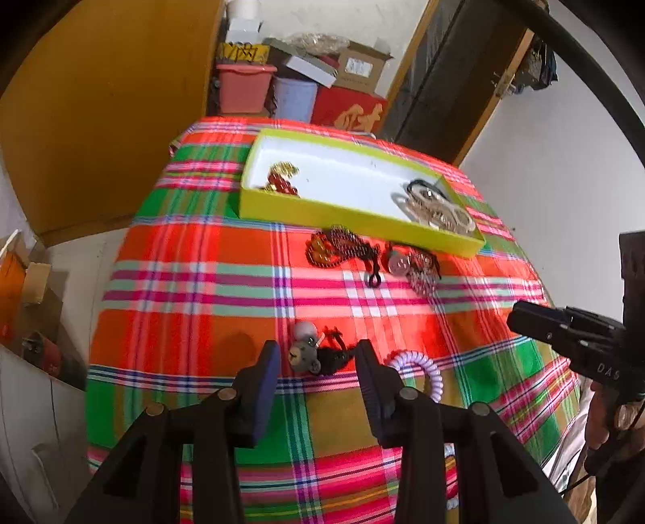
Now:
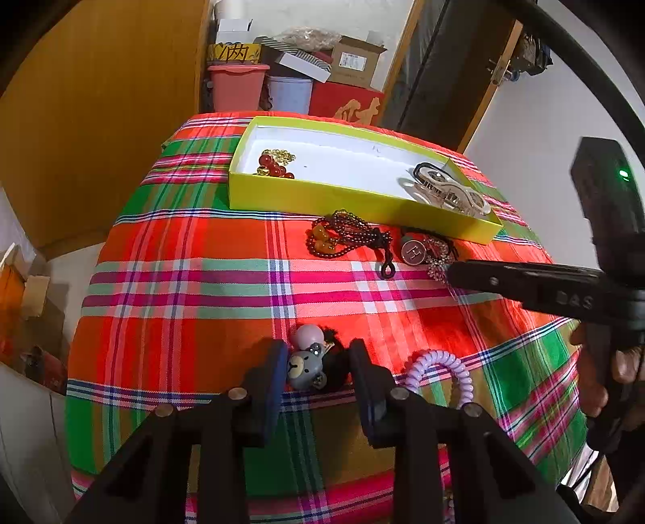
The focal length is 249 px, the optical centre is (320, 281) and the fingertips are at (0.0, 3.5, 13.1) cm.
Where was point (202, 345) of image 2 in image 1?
[216, 337]
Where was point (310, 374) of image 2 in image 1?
[307, 361]
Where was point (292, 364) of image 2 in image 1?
[292, 354]
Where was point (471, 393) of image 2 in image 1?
[441, 390]
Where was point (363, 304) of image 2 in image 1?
[351, 308]
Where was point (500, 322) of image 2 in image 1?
[475, 330]
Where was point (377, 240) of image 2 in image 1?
[367, 254]
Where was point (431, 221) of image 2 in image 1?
[417, 237]
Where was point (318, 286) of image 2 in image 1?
[314, 292]
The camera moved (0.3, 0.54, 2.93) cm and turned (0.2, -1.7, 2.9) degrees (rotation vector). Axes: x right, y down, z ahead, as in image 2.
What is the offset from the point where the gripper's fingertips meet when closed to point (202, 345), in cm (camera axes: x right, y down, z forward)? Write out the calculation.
In image 1: (216, 337)
Lens distortion: too large to triangulate
Estimated depth ≈ 11.9 cm
Right of the camera ≈ -6.3 cm
Down from the camera ≈ 3.4 cm
Offset = (right, down, depth) - fingertips = (-6.3, 3.4, 11.9) - (0.0, 3.5, 13.1) = (-6.3, -0.1, -1.2) cm
Would closing now pinch that exact spot? no
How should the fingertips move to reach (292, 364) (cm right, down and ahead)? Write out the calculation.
In image 1: (292, 354)
Lens distortion: small
Without the rotation = (292, 354) rotated by (-0.2, 1.7, -2.9) degrees = (303, 356)
Shift in x = 303 - 292 = 11 px
Pixels from centre = 303 - 320 = -17 px
Depth = (focal length · move right - pixels from centre · move ahead) / shift = (249 · 0.3 - (-17) · 2.93) / 11 = (74.7 - (-49.81)) / 11 = 124.51 / 11 = 11.3 cm
Right of the camera = (x - centre x) · depth / focal length = (292 - 320) · 11.3 / 249 = -1.3 cm
Down from the camera = (y - centre y) · depth / focal length = (364 - 281) · 11.3 / 249 = 3.8 cm
Offset = (right, down, depth) - fingertips = (-1.3, 3.8, 11.3) - (0.0, 3.5, 13.1) = (-1.3, 0.3, -1.8) cm
Would closing now pinch that exact spot? yes
